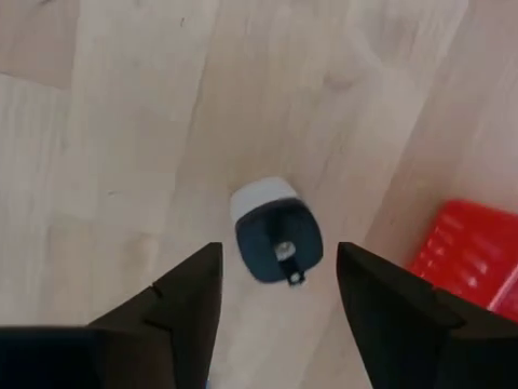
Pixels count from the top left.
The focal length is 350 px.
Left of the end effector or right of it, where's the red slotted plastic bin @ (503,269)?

That's right.

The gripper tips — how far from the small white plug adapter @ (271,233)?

My estimate: 1 centimetre.

